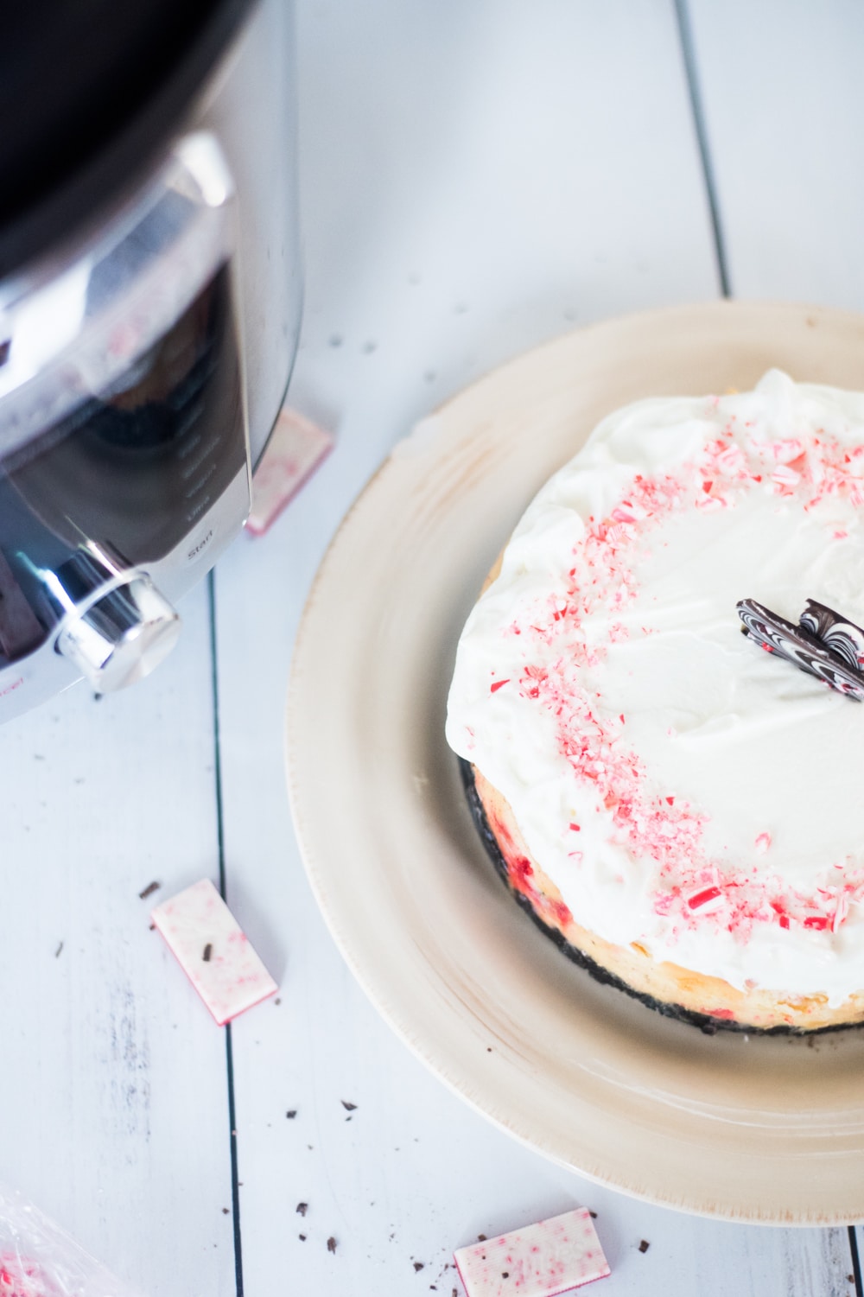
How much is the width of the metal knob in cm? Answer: About 2.5 centimeters.
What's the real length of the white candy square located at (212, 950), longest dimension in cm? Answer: About 3.6 centimeters.
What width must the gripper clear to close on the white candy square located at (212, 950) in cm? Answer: About 1.9 centimeters.
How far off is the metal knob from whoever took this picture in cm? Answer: About 39.3 centimeters.
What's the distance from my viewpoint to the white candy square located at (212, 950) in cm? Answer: About 48.7 centimeters.
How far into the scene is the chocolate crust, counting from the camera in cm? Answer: About 47.2 centimeters.
